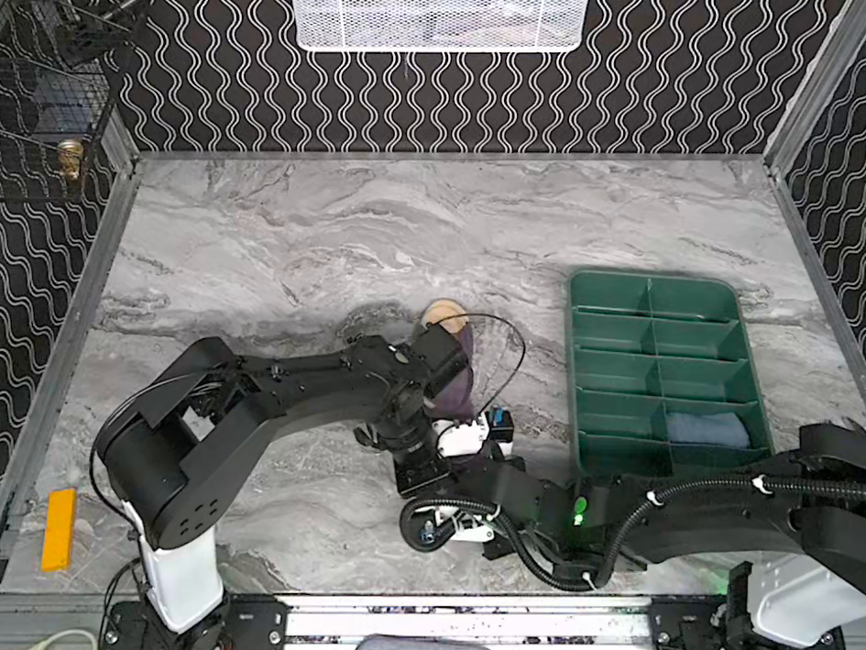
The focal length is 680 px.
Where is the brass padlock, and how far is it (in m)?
(71, 152), 0.834 m
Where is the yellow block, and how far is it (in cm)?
(57, 542), 82.1 cm
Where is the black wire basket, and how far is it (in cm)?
(25, 114), 94.8 cm
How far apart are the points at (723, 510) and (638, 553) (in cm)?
10.2
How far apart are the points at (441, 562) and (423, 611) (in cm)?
5.6
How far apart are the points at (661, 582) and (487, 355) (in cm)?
34.9
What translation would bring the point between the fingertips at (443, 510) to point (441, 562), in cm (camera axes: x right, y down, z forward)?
-0.3, 4.9, -3.2
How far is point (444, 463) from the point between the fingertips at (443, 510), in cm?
10.5
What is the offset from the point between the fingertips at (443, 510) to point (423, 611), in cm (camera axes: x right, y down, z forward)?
-2.4, 9.2, -6.1
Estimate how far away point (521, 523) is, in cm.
64.8
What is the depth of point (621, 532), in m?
0.570
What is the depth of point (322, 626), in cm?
77.7
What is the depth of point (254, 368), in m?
0.535
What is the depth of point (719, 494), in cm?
52.7
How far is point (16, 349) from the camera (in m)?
0.941
